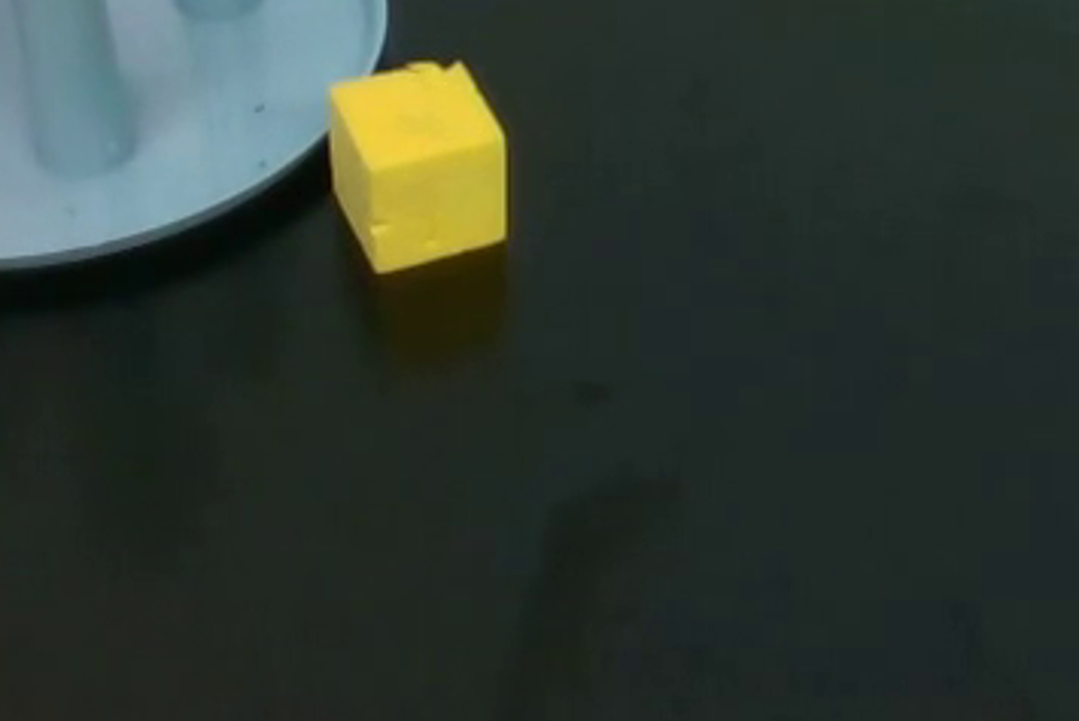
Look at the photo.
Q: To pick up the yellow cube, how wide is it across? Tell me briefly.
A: Close to 34 mm.
